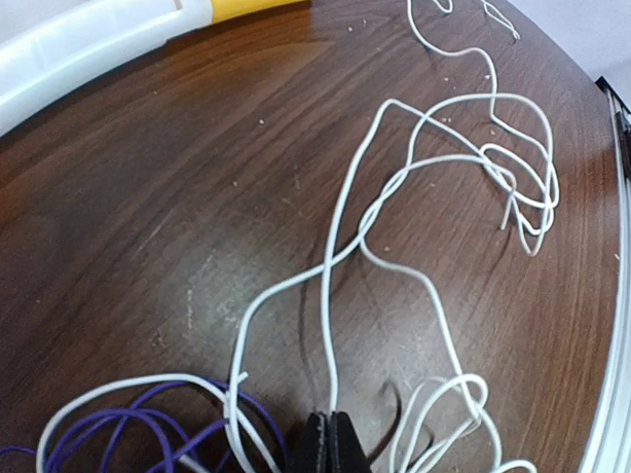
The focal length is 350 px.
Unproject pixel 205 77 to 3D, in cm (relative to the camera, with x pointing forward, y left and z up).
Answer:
(15.1, 5.4, 7.7)

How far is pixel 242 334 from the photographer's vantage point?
0.109m

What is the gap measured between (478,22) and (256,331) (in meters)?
0.389

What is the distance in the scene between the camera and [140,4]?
0.107 metres

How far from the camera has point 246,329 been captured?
11.0 centimetres

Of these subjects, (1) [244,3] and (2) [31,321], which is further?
(1) [244,3]

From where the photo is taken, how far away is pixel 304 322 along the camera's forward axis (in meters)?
0.117

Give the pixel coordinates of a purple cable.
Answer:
(262, 410)

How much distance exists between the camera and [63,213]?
4.15 inches

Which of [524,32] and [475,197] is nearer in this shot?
[475,197]

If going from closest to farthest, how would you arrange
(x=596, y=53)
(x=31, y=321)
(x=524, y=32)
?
(x=31, y=321)
(x=524, y=32)
(x=596, y=53)

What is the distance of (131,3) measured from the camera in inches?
4.11

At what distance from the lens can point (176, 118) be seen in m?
0.137

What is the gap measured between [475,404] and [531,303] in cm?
6.6

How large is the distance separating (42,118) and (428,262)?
185mm

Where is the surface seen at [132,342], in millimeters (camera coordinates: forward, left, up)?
(97, 59, -33)

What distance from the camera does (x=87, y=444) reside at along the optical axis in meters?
0.078

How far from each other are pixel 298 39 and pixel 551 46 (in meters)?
0.456
